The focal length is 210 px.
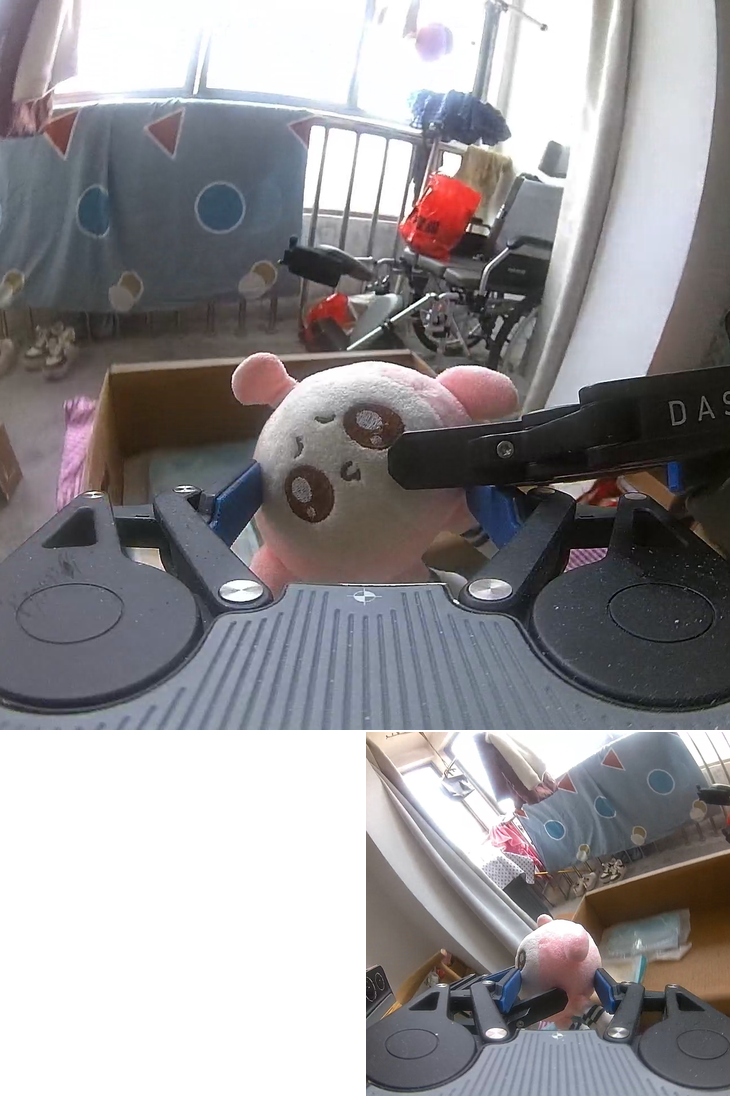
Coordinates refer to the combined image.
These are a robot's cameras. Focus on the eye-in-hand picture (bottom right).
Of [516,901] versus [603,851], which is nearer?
[516,901]

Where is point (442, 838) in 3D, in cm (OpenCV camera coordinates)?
(-63.6, -45.8, 108.1)

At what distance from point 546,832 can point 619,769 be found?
872 mm

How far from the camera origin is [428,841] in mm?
998

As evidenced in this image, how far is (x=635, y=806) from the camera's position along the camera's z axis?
1323mm

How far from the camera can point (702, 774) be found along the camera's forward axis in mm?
890

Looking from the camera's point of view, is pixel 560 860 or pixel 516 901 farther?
pixel 560 860

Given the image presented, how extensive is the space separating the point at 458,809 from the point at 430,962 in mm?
1906

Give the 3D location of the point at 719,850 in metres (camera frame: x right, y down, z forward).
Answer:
(1.162, -0.451, 1.022)

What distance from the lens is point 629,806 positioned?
1.351m

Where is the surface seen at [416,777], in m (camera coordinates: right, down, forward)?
(-1.429, -1.475, 1.547)

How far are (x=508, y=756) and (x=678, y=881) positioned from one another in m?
1.215

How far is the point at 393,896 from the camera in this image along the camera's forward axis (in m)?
1.110

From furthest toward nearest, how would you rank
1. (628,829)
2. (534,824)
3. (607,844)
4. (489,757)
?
(534,824), (607,844), (628,829), (489,757)

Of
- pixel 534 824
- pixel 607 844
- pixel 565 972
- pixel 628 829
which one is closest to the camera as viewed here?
pixel 565 972

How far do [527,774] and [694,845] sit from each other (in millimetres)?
1295

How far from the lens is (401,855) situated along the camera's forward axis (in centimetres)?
94.1

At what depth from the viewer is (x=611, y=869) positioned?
1666 millimetres

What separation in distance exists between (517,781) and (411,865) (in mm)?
805

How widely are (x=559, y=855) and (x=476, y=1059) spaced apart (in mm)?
1977

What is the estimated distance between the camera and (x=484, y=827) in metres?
2.125

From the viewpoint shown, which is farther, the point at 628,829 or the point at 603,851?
the point at 603,851

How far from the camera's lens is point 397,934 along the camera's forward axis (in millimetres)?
1236
